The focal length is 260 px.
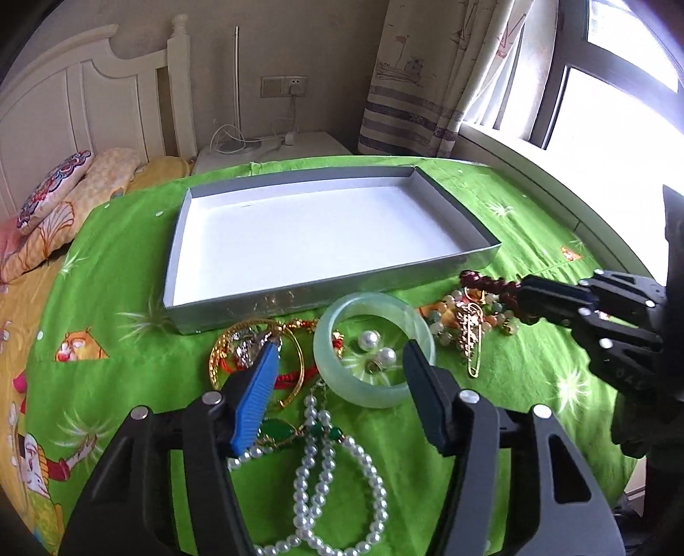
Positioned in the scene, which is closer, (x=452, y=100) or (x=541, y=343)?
(x=541, y=343)

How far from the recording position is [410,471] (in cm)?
11.6

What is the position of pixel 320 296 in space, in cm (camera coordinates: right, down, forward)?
(-1.4, 1.0, 17.8)

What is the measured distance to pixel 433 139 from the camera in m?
0.59

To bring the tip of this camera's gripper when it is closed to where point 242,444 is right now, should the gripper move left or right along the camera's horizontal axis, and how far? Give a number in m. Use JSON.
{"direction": "left", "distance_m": 0.028}

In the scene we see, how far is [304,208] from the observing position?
0.891 ft

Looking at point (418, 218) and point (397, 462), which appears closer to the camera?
point (397, 462)

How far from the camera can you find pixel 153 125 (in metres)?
0.65

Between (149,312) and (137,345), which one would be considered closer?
(137,345)

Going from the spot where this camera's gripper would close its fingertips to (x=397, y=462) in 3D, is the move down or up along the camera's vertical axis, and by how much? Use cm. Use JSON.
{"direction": "down", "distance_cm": 6.7}

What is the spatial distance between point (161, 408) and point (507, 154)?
0.70m

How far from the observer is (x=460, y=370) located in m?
0.16

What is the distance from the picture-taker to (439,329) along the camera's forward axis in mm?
178

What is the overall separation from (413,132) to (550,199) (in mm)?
485

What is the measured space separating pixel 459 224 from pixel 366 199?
0.11 meters

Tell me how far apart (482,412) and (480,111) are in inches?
31.37

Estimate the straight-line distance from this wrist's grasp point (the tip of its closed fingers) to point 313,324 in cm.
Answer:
4.8

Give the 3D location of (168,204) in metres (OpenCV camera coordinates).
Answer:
(-0.214, -0.096, 0.267)

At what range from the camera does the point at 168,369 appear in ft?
0.46

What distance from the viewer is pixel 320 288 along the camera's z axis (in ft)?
0.56

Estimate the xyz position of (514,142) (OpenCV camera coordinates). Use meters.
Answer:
(0.471, -0.377, 0.524)

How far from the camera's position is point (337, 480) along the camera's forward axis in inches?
4.37

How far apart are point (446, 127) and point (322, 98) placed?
22.47 inches

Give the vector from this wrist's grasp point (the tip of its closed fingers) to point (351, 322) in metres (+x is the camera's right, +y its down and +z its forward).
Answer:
(0.008, -0.007, 0.052)

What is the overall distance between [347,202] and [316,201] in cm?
3.5

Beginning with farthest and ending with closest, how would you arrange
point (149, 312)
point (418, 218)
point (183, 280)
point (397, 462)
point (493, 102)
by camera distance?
1. point (493, 102)
2. point (418, 218)
3. point (183, 280)
4. point (149, 312)
5. point (397, 462)

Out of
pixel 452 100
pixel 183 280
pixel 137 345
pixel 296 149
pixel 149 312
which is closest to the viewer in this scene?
pixel 137 345
